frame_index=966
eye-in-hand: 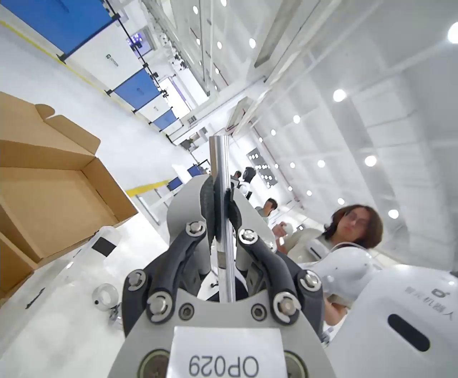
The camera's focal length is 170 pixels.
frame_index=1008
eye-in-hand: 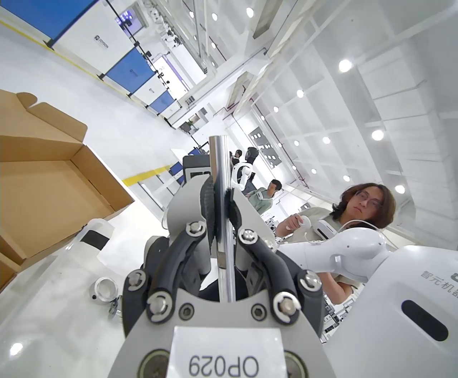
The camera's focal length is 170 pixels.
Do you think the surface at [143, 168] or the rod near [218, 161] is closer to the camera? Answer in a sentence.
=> The nearer one is the rod near [218, 161].
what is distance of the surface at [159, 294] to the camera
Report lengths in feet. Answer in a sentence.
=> Its depth is about 0.2 ft.
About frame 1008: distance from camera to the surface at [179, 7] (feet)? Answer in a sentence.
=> I'd estimate 16.2 ft.
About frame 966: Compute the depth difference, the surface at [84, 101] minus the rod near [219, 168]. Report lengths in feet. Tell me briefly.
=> by 7.6 ft
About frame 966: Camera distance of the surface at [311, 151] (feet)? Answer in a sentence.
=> I'd say 16.2 ft.
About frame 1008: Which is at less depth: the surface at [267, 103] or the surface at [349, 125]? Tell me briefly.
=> Going with the surface at [349, 125].
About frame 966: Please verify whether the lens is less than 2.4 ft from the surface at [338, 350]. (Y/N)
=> Y
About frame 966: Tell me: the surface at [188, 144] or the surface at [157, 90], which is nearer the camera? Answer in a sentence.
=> The surface at [157, 90] sits closer.
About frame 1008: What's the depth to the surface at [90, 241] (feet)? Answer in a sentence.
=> I'd estimate 1.0 ft.
